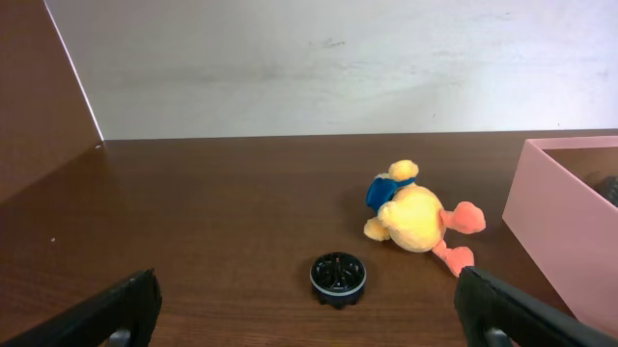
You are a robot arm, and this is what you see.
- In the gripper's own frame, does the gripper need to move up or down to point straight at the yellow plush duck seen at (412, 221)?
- Down
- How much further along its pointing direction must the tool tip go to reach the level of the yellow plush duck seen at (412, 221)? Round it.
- About 18 centimetres
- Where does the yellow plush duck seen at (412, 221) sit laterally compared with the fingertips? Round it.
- Right 10 centimetres
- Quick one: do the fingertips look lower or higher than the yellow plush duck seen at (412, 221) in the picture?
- Lower
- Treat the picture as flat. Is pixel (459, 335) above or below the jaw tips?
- Below
